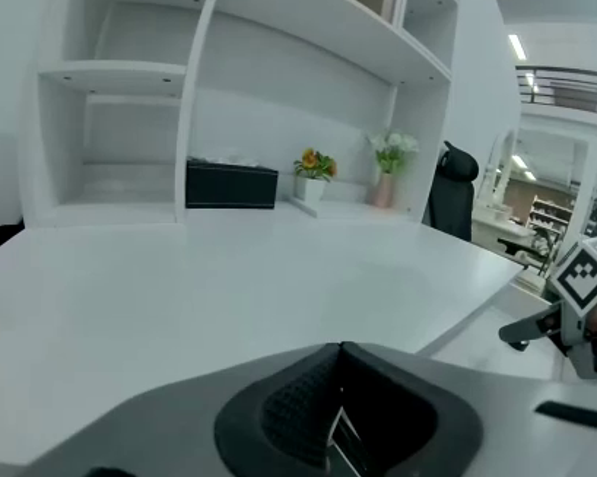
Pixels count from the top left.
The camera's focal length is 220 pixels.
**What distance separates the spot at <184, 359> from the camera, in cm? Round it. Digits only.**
13

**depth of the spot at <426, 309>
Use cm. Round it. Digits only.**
20

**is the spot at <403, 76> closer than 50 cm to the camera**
no

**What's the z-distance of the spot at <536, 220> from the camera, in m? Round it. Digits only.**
2.89

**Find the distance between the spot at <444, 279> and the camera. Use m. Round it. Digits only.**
0.28

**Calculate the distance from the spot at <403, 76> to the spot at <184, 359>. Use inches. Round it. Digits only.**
36

